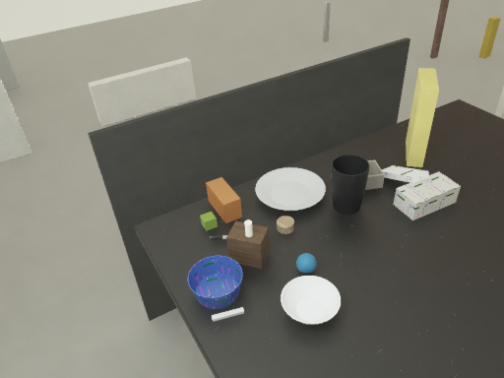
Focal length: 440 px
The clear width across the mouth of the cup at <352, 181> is 0.083 m.
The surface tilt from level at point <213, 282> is 0°.
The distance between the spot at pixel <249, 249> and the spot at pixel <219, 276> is 0.089 m.
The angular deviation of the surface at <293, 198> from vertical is 90°.
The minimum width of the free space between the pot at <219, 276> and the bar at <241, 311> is 0.014 m.
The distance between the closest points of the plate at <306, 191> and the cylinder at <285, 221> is 0.019 m.
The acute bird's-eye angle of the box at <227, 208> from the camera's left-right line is 61°.
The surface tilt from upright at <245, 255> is 0°.
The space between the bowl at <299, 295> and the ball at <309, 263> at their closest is 0.028 m.
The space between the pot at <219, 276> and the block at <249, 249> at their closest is 0.028 m.
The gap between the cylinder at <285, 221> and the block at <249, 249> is 0.064 m.
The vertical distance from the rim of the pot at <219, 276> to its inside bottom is 0.044 m.
